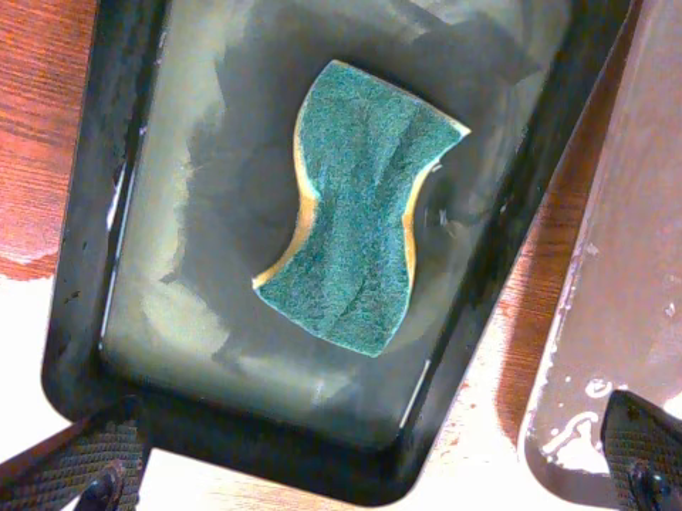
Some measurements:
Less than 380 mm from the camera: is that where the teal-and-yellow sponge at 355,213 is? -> yep
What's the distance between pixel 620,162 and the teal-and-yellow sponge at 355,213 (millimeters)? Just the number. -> 131
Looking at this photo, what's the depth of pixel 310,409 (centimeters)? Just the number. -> 26.3
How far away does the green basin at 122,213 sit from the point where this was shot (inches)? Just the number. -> 9.5
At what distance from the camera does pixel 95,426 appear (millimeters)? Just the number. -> 82
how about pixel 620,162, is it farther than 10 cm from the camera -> yep
